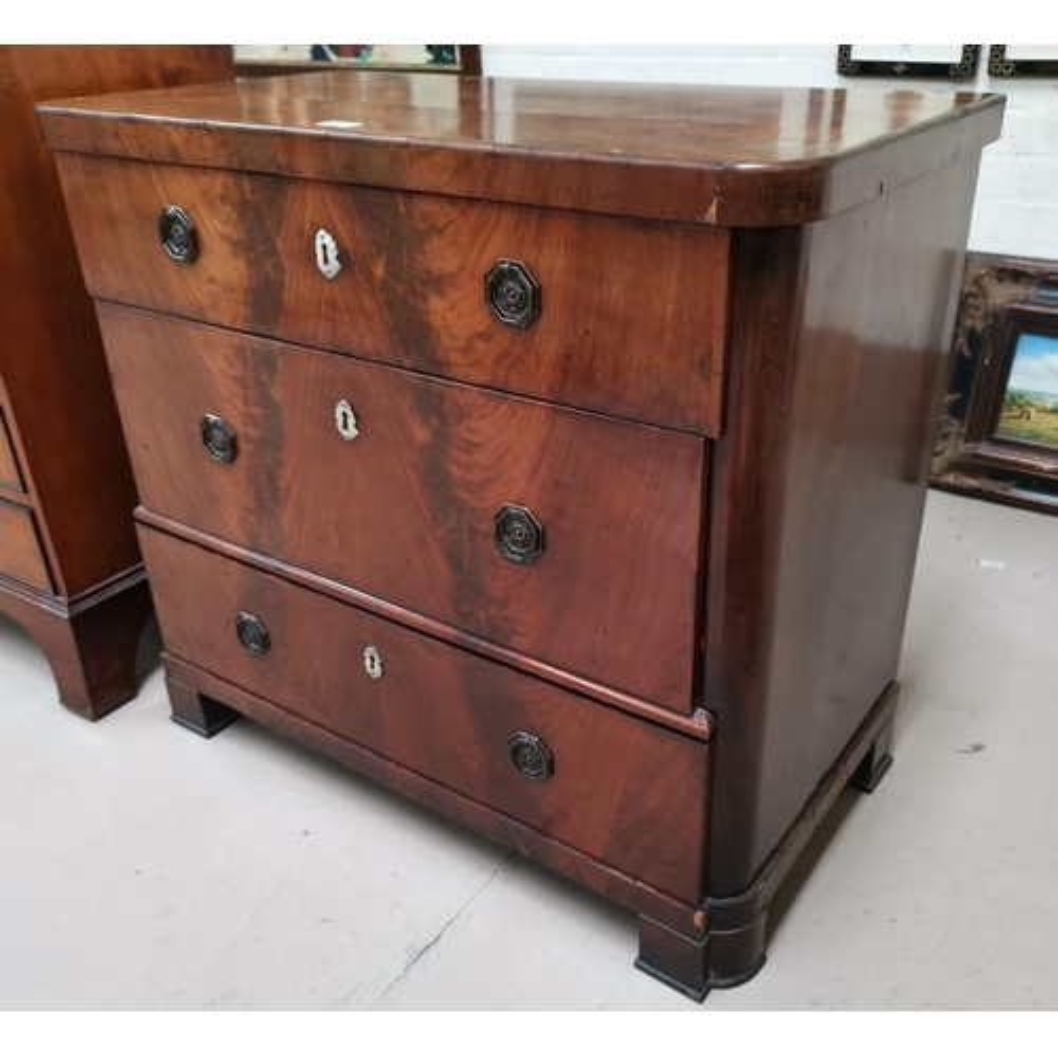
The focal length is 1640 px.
(1) Figure out whether the top drawer at x=422, y=282 or the spot at x=223, y=464 is nearer the camera.
Solution: the top drawer at x=422, y=282
(2) Figure out whether the wooden cabinet foot at x=701, y=957 or the spot at x=760, y=274 is nearer the camera.
Solution: the spot at x=760, y=274
(3) Figure out whether the spot at x=502, y=906 or the spot at x=506, y=470 is nearer the camera.
Solution: the spot at x=506, y=470
(4) Could you estimate how far the wooden cabinet at x=540, y=445 is from the camera?
Solution: 152 cm
(5) Please report the distance between the lens and the middle drawer at x=428, y=494.
Solution: 162 cm
(6) Quick check: how far is the wooden cabinet at x=540, y=445 from the top drawer at x=422, y=282?
Solution: 19 cm
(7) how far is it the middle drawer at x=428, y=494 to the wooden cabinet foot at x=701, y=957
Solution: 54 cm
